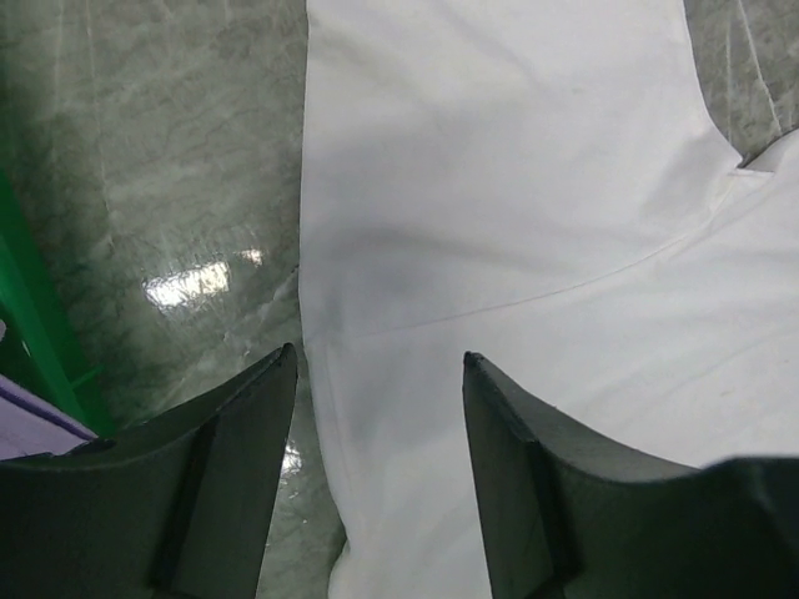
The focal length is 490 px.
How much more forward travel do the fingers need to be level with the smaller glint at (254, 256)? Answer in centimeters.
7.5

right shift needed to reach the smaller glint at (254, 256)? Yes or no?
no

